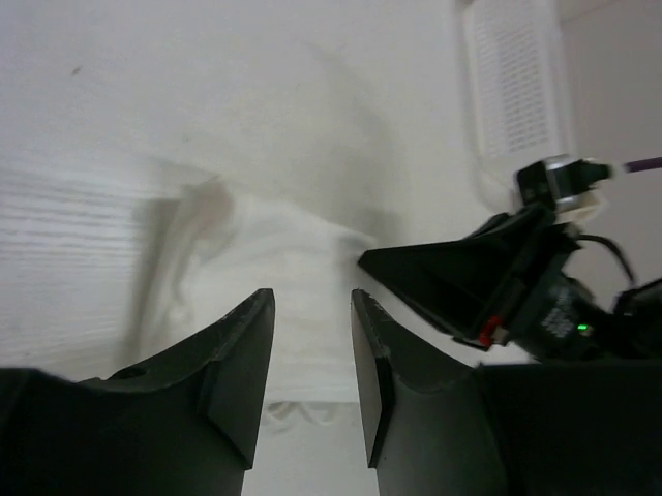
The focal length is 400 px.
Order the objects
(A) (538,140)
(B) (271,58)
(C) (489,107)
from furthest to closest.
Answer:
(C) (489,107) → (A) (538,140) → (B) (271,58)

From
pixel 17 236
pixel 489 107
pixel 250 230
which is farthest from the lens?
pixel 489 107

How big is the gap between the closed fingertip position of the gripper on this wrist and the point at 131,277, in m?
0.085

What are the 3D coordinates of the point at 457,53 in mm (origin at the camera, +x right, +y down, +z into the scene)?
(193, -288, 573)

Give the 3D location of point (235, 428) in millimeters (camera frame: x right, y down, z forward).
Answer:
(-20, 40, 92)

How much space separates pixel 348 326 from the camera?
29.9 centimetres

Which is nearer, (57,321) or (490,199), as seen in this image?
(57,321)

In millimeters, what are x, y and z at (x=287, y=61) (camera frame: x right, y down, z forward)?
(-25, -133, 278)

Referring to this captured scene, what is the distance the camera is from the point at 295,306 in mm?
258

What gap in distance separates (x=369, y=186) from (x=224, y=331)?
0.263m

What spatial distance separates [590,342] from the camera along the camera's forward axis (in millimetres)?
257

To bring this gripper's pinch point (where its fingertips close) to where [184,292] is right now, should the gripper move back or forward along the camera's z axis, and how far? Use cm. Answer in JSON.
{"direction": "forward", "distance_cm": 4.8}

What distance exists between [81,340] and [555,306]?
263mm

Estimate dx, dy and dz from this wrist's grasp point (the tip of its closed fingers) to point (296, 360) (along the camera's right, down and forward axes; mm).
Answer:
(-12, 50, 103)

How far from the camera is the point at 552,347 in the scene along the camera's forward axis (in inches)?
10.23

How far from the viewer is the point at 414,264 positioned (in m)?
0.257

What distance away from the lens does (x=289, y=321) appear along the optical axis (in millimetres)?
252

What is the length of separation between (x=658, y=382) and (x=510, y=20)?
68.1cm

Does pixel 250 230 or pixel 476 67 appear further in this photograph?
pixel 476 67

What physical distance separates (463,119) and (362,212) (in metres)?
0.322

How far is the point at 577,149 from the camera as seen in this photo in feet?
2.342

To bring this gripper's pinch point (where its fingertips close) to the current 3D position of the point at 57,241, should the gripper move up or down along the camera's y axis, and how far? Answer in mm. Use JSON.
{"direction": "up", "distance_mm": 22}

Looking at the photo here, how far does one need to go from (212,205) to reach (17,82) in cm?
9.5

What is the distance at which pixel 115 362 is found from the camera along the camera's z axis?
169mm

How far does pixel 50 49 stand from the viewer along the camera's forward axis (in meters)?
0.162

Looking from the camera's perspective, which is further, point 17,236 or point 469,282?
point 469,282
